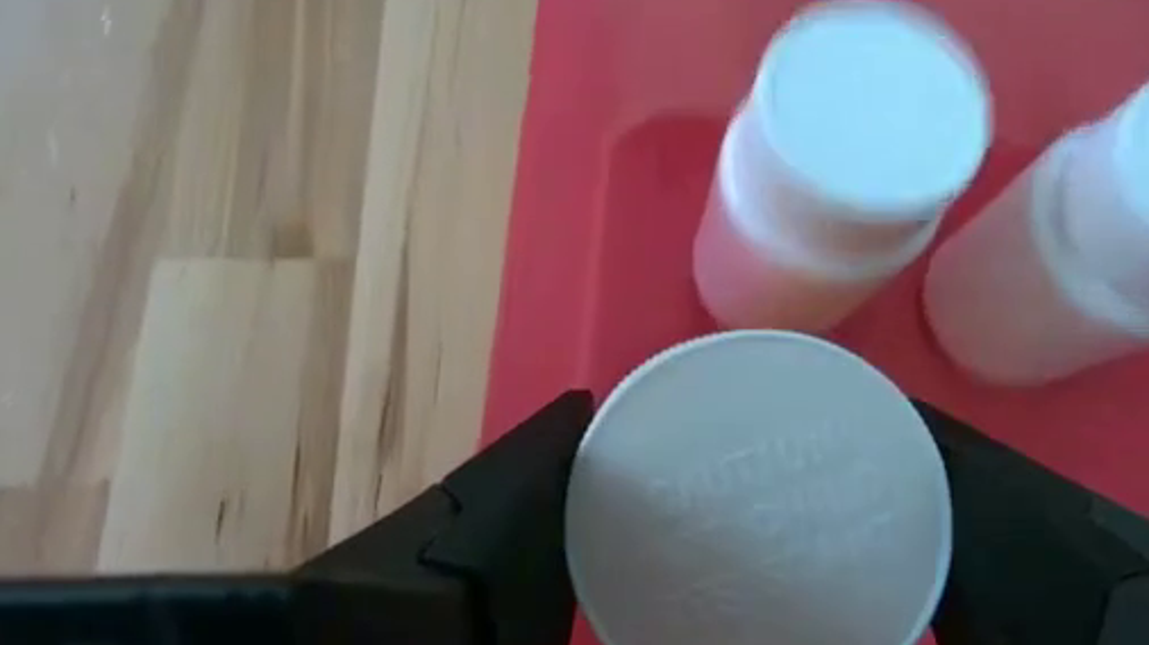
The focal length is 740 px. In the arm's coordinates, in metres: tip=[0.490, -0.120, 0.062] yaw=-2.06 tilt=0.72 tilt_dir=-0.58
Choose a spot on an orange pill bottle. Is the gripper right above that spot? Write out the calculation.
Orange pill bottle: pixel (761, 514)
Spot straight below the gripper: (754, 436)
Offset right in the picture ≈ -0.004 m
Offset up in the picture ≈ -0.014 m
Picture right, in the arm's axes = (cos(yaw), sin(yaw)) = (cos(-2.06), sin(-2.06)) = (-0.470, -0.883)
Picture up, in the arm's axes = (-sin(yaw), cos(yaw)) = (0.883, -0.470)
Move = offset right * picture right + offset up * picture up = -0.004 * (-0.470, -0.883) + (-0.014) * (0.883, -0.470) = (-0.010, 0.010) m
Goal = tip + move = (0.490, -0.120) + (-0.010, 0.010) = (0.480, -0.110) m
Length of the move = sqrt((-0.010)^2 + 0.010^2) = 0.014 m
Lined up (within 0.02 m)? 0.014 < 0.02, so yes
